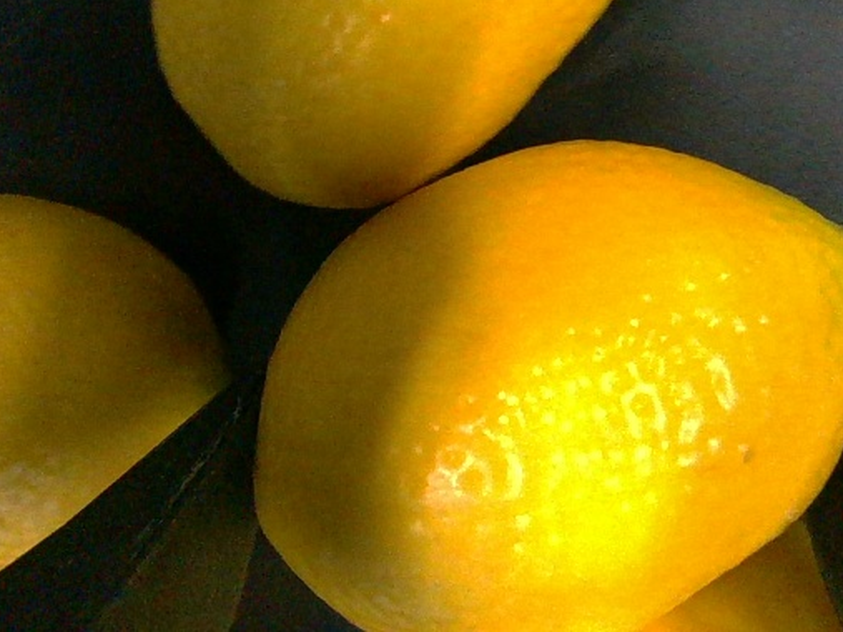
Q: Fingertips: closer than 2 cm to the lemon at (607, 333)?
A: no
